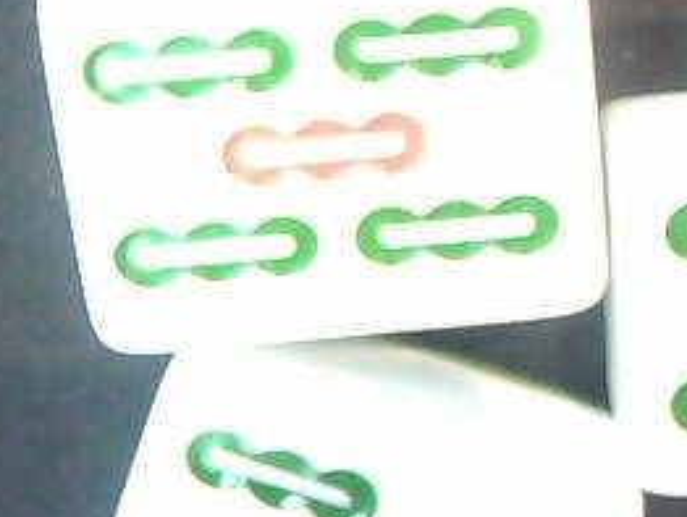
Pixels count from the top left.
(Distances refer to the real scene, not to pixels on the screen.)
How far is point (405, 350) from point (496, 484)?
Around 0.6 inches, point to point.

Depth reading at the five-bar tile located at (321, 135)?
That's 4.0 inches.

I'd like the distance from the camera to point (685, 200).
Somewhere near 4.0 inches.

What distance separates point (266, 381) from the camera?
Around 4.3 inches.

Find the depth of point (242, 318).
Roughly 4.2 inches.

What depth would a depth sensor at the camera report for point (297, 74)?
Around 3.9 inches.

